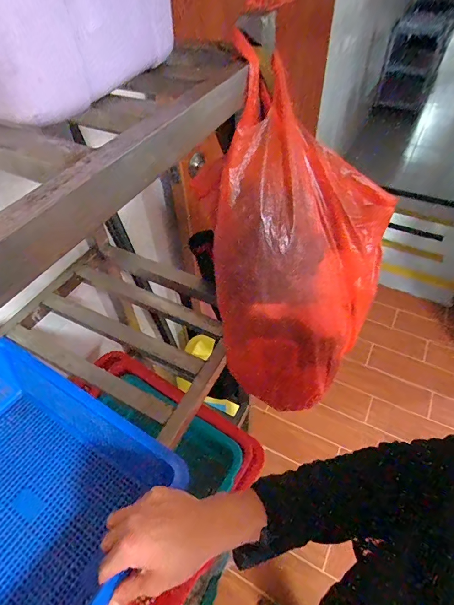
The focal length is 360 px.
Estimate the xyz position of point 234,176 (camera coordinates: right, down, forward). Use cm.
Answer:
(0.9, -16.1, 45.5)

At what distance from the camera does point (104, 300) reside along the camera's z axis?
102.9 centimetres

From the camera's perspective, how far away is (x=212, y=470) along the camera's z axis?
807 mm

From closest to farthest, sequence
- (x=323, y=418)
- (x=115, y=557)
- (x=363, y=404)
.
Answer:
(x=115, y=557) → (x=323, y=418) → (x=363, y=404)

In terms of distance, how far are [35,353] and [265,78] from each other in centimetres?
62.5

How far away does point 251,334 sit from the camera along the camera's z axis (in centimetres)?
58.9

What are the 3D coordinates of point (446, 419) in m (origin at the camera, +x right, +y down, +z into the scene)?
(0.955, 0.510, 1.547)

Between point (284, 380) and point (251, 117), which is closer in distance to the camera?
point (251, 117)

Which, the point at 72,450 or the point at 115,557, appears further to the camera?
the point at 72,450

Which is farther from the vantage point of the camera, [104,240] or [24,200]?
[104,240]

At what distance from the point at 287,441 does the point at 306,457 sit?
0.101m

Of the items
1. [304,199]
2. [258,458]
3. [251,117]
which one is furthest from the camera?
[258,458]

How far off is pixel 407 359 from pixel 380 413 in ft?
1.017

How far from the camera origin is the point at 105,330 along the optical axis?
0.745m

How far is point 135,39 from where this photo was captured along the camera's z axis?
34.3cm

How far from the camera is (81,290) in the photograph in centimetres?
100.4

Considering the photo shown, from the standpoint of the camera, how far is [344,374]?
1748 millimetres

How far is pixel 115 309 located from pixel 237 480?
1.865ft

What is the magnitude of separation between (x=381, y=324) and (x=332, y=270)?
4.788 feet

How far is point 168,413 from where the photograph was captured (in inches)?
24.30

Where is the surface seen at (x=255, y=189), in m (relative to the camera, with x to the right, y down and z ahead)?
(0.036, -0.145, 0.458)

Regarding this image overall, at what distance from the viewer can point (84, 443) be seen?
0.567 meters

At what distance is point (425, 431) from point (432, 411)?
0.096m
